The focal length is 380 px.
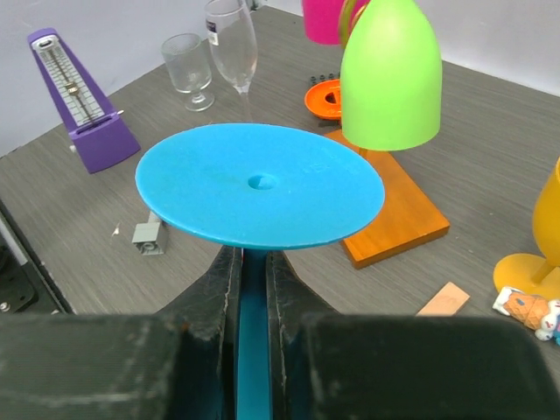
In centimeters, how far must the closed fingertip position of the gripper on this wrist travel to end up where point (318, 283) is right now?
30.2

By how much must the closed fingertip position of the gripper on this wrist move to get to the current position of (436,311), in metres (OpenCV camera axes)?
(0.169, 0.087, 0.241)

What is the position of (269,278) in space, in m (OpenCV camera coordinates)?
(-0.003, 0.020, 0.111)

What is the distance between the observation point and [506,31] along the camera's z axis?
60.9 centimetres

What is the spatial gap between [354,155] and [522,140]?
0.524m

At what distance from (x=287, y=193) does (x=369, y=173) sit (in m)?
0.028

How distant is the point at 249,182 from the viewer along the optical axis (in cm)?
12.1

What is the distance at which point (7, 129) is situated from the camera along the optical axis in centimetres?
70.6

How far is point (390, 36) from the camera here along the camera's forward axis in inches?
10.92

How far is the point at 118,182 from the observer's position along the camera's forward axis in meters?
0.582

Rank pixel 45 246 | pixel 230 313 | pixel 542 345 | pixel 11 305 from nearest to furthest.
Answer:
pixel 230 313, pixel 542 345, pixel 11 305, pixel 45 246

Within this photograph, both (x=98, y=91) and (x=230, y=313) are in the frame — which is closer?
(x=230, y=313)

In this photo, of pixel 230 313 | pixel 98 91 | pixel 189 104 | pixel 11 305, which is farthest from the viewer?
pixel 189 104

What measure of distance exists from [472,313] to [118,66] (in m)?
0.801

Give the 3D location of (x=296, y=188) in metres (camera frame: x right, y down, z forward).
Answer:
(0.005, -0.007, 0.116)

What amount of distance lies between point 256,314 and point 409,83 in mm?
236

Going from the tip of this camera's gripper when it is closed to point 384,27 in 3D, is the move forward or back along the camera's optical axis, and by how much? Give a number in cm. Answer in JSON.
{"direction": "forward", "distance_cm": 12.9}

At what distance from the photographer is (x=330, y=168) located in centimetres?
12.6

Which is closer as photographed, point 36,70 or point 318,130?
point 318,130

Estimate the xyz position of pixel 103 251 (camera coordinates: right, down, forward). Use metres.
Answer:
(-0.239, 0.056, 0.500)

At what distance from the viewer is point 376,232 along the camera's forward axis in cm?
44.9

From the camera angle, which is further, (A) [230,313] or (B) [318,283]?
(B) [318,283]

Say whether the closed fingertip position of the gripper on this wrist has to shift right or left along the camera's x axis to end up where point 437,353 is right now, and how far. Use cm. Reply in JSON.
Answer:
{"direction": "right", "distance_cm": 2.4}

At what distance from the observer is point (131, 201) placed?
55.3 cm

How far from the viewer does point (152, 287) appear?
18.04 inches

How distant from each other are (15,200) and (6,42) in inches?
11.41
